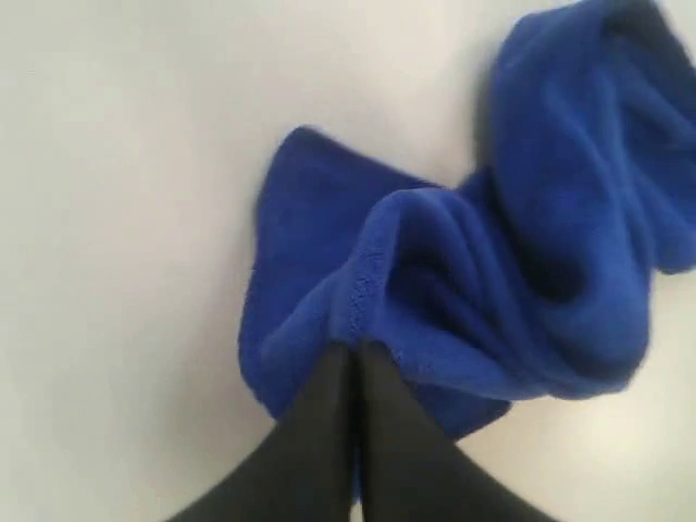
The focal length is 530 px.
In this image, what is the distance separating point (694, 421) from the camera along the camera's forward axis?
0.30 m

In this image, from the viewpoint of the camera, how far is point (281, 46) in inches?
7.94

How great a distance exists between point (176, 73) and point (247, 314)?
8.6cm

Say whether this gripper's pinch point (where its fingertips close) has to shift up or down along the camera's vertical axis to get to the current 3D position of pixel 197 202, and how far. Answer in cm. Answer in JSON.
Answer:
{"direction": "up", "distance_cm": 4.3}

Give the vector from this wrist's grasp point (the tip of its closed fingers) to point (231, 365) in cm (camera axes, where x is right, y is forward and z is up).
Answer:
(-4.1, 6.4, -1.2)

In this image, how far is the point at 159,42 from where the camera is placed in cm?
18.1

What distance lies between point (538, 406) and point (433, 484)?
0.20m

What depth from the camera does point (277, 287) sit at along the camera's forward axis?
188mm

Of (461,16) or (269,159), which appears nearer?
(269,159)

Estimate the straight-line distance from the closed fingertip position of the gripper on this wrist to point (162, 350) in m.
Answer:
0.08

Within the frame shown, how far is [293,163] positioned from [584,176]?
0.366 ft

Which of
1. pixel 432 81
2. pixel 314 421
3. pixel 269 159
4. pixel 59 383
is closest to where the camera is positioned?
pixel 314 421

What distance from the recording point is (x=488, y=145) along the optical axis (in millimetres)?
245

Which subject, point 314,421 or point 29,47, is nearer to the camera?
point 314,421

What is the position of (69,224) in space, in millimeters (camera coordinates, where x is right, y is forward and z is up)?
(-85, 165, 4)

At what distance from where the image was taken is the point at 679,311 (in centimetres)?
30.3

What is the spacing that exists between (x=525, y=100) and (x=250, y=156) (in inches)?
4.57

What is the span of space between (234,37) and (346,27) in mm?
48

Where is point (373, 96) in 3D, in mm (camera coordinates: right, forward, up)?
(11, 219, 58)

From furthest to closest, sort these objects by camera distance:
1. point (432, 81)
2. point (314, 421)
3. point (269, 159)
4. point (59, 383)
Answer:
point (432, 81)
point (269, 159)
point (59, 383)
point (314, 421)

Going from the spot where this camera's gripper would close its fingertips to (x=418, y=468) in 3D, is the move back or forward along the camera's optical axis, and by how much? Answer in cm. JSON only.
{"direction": "back", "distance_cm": 4.9}

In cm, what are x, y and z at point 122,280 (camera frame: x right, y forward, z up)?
(-7.1, 17.1, -1.4)

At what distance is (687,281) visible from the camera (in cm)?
30.9

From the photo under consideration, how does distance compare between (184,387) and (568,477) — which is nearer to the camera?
(184,387)

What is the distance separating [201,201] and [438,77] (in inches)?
4.70

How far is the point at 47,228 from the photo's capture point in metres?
0.16

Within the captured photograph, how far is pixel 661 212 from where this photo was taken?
24.8 cm
